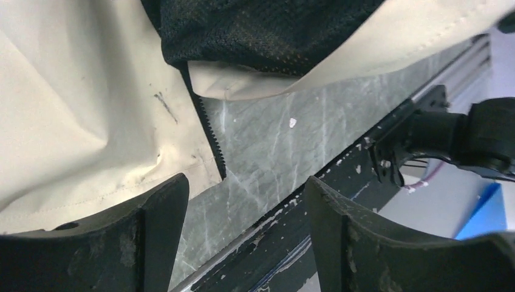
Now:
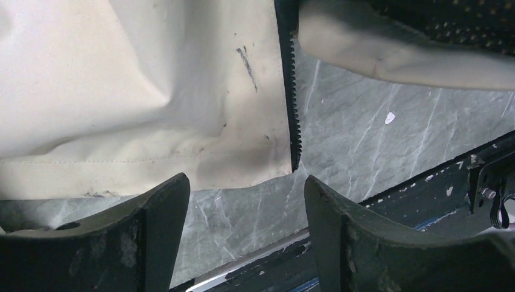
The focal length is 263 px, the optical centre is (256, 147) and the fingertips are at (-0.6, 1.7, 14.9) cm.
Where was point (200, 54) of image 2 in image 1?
[125, 103]
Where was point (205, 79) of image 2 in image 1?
[133, 121]
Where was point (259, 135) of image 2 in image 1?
[188, 156]
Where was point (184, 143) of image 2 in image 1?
[127, 177]
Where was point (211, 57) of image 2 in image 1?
[134, 105]
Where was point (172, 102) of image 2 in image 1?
[109, 144]
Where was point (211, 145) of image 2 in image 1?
[151, 173]
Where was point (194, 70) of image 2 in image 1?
[122, 117]
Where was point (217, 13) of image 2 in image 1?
[132, 72]
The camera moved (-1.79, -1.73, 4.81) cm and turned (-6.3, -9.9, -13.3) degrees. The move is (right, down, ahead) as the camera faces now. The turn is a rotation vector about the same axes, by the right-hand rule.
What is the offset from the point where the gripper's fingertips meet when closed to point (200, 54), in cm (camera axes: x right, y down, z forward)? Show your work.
In image 1: (125, 103)
Lens distortion: small, but the point shifts too little to triangulate reliably
Depth: about 13.5 cm
Right of the camera = (x - centre x) * depth / focal length = (200 - 256) * 13.5 / 263 = -2.9 cm
Down from the camera = (y - centre y) * depth / focal length = (54 - 147) * 13.5 / 263 = -4.8 cm
From the fingertips = (right, down, depth) - fingertips = (-2.9, -4.8, 13.5) - (-0.6, 1.7, 14.9) = (-2.3, -6.5, -1.4) cm
Between the fingers? no
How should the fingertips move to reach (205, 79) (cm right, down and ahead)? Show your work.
In image 1: (133, 121)
Lens distortion: small
Corrected for the turn = (133, 121) rotated by (6.3, 9.9, 13.3) degrees = (194, 72)
Shift in x = 194 - 205 = -11 px
Pixels from centre = 194 - 256 = -62 px
Depth = (focal length * move right - pixels from centre * move ahead) / shift = (263 * (-1.79) - (-62) * 4.81) / (-11) = (-470.77 - (-298.22)) / (-11) = -172.55 / (-11) = 15.7 cm
Right of the camera = (x - centre x) * depth / focal length = (205 - 256) * 15.7 / 263 = -3.0 cm
Down from the camera = (y - centre y) * depth / focal length = (79 - 147) * 15.7 / 263 = -4.1 cm
From the fingertips = (right, down, depth) - fingertips = (-3.0, -4.1, 15.7) - (-0.6, 1.7, 14.9) = (-2.4, -5.8, 0.8) cm
Between the fingers? no
